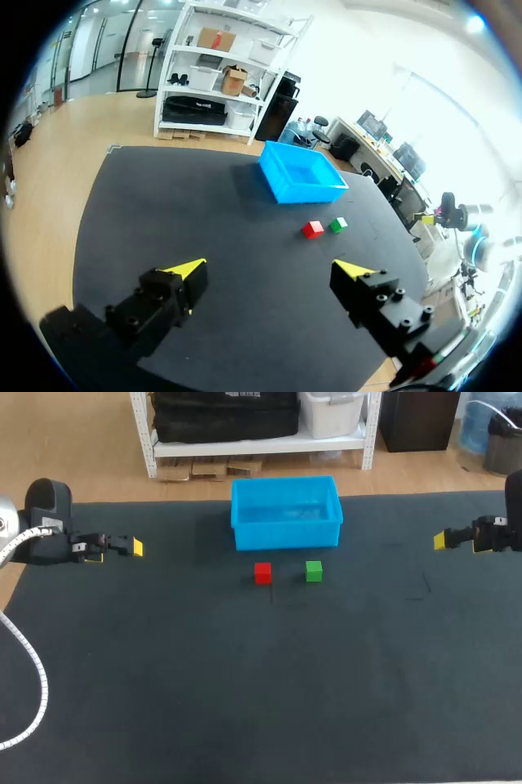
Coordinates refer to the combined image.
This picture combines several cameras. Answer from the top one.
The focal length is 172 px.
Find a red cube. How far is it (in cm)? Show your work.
Location: (312, 229)
Endpoints: (303, 234), (321, 225)
Size in pixels = √((321 − 303)² + (234 − 225)²) = 20 px
True size ≈ 4.6 cm
Distance from the camera = focal length × true size ÷ size in pixels = 172 × 4.6 ÷ 20 = 39.6 cm
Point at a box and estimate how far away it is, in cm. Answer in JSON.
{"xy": [303, 192], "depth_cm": 40.6}
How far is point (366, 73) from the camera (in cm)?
195.4
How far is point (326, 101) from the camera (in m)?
2.254
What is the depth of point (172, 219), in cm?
26.4
